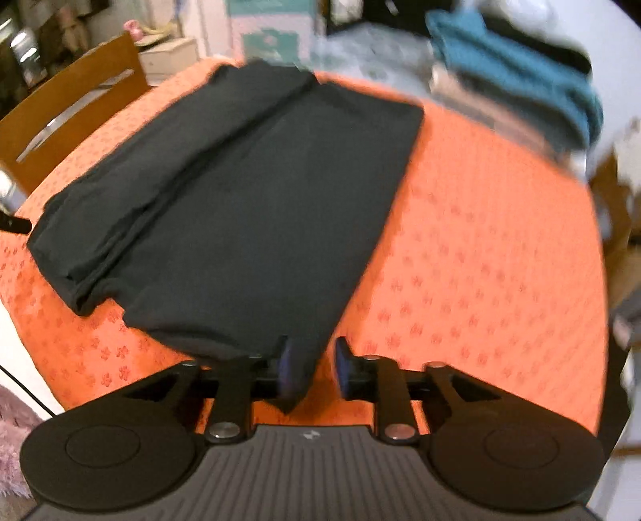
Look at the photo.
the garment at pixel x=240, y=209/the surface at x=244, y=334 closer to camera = the surface at x=244, y=334
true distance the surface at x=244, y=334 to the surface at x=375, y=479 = 18.0 cm
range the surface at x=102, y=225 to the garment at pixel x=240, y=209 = 15.1 cm
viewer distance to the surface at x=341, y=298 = 22.8 cm
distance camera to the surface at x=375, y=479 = 4.2 cm
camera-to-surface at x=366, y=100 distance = 37.1 cm
